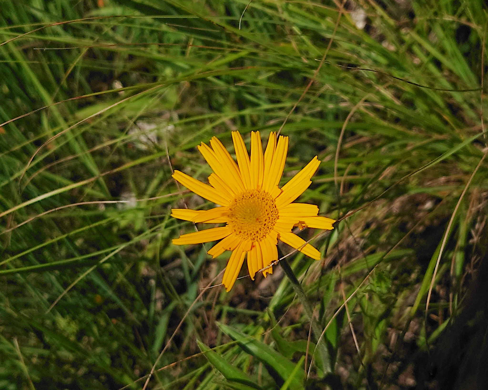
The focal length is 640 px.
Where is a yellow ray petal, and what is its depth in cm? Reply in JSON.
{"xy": [203, 236], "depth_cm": 21.5}
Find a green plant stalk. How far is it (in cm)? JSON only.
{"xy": [309, 315], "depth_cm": 21.4}
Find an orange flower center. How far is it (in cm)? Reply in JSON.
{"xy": [252, 215], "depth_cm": 21.6}
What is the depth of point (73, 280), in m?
0.286
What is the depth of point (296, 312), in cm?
28.3
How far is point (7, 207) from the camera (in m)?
0.279
